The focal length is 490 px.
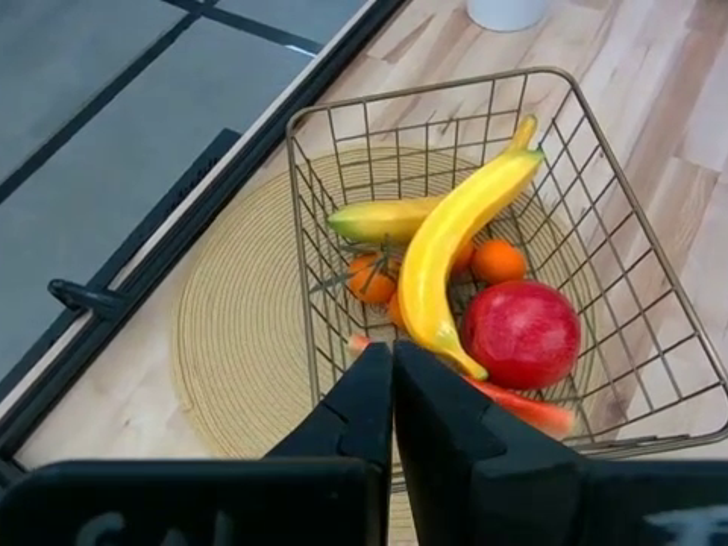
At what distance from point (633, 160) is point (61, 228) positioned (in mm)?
1619

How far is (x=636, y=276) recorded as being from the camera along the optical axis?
0.431 metres

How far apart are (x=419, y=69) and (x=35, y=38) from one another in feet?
7.168

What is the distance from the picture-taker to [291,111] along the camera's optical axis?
1.779 ft

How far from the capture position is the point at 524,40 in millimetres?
584

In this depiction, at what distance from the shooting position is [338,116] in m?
0.546

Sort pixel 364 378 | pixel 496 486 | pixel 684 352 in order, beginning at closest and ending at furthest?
pixel 496 486 < pixel 364 378 < pixel 684 352

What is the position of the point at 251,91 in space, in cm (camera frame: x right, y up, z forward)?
(-41.2, 65.7, 176.8)

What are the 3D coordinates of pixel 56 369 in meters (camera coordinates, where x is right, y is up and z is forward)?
(-0.266, -0.084, 0.410)

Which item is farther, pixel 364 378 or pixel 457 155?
pixel 457 155

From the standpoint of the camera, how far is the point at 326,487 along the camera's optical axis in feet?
0.115

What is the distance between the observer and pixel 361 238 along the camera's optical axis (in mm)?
421

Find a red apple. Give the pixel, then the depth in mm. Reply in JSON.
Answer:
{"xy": [519, 329], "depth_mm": 342}

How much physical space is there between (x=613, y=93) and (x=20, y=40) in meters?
2.410

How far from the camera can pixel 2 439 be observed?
383 millimetres

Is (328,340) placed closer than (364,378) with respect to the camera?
No

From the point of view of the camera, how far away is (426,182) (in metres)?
0.489

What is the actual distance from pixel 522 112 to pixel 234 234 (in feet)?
1.077
